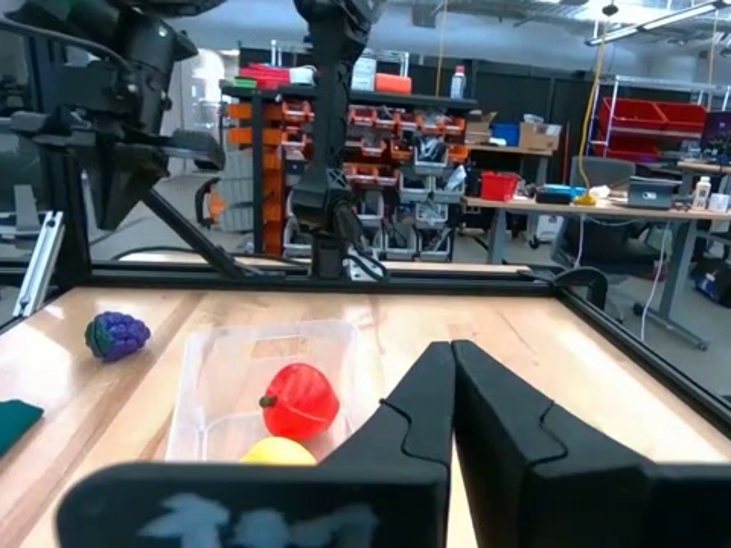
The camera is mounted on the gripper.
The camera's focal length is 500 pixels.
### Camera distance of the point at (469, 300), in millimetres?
Around 734 mm.

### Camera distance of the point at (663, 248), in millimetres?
Around 2771 mm.

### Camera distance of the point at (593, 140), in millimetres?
Around 3624 mm.

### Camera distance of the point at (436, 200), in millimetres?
Around 2185 mm.

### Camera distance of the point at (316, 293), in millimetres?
Around 733 mm.

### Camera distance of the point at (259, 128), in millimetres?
Around 2466 mm.

